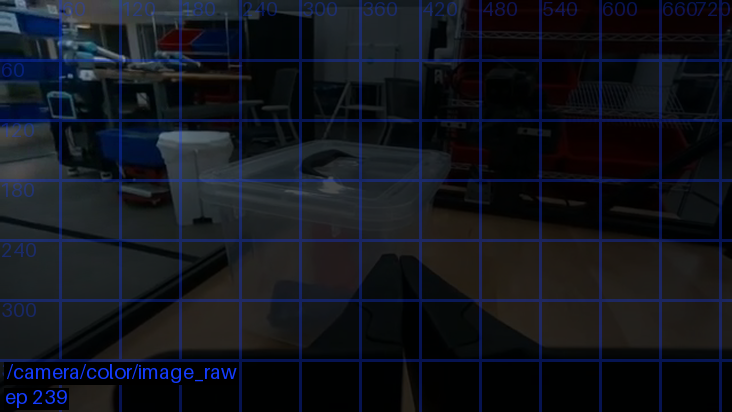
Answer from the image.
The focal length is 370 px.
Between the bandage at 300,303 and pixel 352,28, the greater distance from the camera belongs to pixel 352,28.
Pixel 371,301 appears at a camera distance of 0.07 m.
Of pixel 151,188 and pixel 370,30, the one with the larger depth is pixel 370,30.
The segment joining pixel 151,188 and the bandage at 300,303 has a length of 2.97 m.
